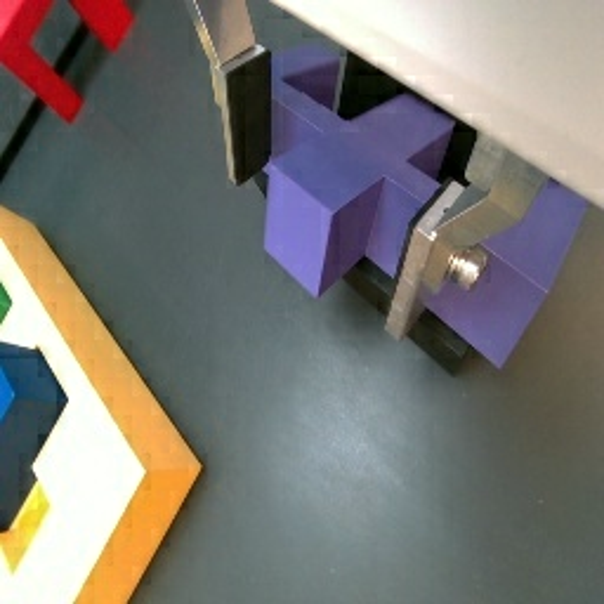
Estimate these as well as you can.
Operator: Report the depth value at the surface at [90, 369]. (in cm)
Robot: The surface at [90, 369] sits about 20.7 cm away.
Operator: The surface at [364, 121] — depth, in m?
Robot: The surface at [364, 121] sits about 0.168 m away.
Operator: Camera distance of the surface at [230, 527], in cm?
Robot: Roughly 21.1 cm from the viewpoint.
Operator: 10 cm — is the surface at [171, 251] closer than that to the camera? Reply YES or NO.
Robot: NO
